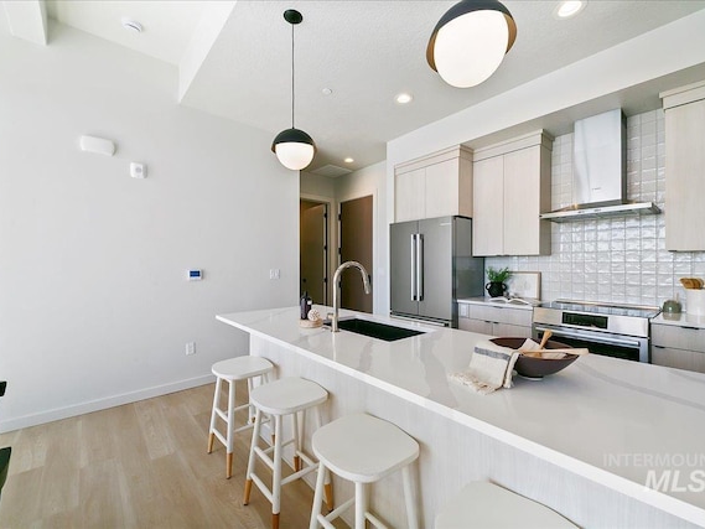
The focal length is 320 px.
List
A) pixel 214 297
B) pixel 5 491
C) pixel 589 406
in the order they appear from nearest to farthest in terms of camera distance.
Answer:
pixel 589 406 < pixel 5 491 < pixel 214 297

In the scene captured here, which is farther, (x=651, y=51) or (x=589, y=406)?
(x=651, y=51)

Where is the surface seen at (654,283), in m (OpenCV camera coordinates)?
(2.44, 0.15, 2.54)

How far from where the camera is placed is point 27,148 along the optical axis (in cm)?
254

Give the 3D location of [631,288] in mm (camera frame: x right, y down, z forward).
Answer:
(2349, 199, 2660)

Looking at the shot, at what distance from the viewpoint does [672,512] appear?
21.6 inches

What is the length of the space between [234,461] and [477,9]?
2.66 m

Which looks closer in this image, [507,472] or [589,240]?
[507,472]

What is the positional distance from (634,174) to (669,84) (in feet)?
2.33

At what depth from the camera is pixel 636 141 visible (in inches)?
104

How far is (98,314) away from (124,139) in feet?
5.13

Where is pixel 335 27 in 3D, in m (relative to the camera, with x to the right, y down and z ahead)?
(-0.11, -1.54, 2.10)

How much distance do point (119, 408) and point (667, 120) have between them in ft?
16.0

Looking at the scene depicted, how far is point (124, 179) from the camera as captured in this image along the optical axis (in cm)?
295

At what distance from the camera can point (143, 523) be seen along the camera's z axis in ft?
5.33

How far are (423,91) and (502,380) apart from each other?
2658 millimetres

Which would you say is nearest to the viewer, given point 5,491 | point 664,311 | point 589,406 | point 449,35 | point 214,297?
point 589,406

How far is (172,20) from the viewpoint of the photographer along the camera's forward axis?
2.63m

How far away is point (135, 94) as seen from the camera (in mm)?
3002

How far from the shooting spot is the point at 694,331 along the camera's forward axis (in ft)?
6.46

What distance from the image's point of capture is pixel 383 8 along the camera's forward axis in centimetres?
195

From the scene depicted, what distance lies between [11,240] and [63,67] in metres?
1.46

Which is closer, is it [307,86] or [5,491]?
[5,491]
